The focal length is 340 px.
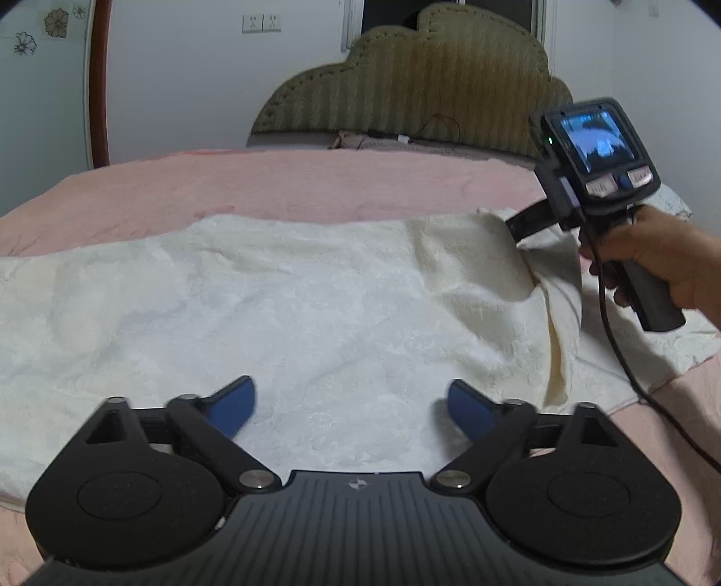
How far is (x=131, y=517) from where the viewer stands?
43 mm

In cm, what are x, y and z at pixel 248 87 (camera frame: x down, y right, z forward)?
(-94.7, -47.7, 118.1)

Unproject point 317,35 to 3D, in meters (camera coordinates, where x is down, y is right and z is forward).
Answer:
(-1.181, -0.181, 1.115)

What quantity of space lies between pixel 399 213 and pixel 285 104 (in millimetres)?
1189

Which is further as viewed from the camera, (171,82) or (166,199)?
(171,82)

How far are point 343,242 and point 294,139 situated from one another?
1323 mm

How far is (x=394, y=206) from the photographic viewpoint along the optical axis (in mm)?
392

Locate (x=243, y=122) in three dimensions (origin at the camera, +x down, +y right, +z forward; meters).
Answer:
(-0.803, -0.508, 1.263)

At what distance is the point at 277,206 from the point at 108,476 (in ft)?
1.140

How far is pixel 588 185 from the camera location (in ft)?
0.629

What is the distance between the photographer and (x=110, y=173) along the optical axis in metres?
0.459

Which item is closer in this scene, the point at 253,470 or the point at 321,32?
the point at 253,470

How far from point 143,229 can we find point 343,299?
0.236 meters

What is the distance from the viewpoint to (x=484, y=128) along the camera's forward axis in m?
1.447

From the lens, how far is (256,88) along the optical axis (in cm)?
119.3

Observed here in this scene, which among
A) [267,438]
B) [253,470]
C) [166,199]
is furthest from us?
[166,199]

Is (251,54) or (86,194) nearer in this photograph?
(86,194)

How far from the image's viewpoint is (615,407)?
16.7 centimetres

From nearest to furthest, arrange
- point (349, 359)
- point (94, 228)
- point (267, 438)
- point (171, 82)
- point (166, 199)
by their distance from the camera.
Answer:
point (267, 438) → point (349, 359) → point (94, 228) → point (166, 199) → point (171, 82)

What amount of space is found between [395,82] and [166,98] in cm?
103.3

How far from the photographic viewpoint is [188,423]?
0.081 m

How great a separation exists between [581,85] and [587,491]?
2.379 m

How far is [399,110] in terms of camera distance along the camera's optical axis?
1.330 meters
